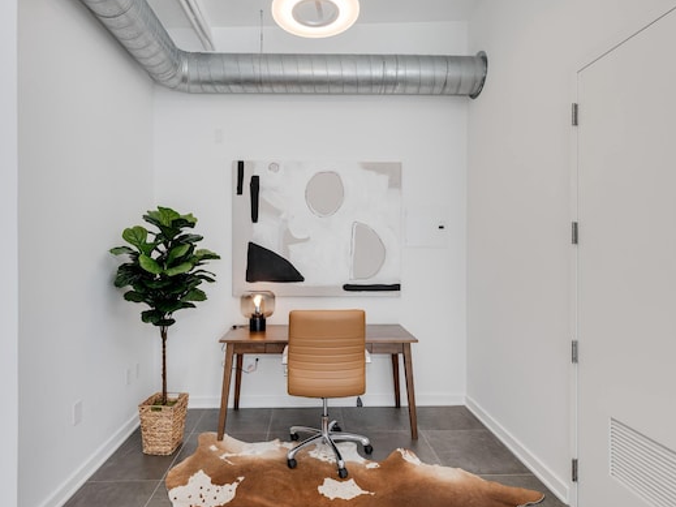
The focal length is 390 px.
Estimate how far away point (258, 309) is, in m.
3.309
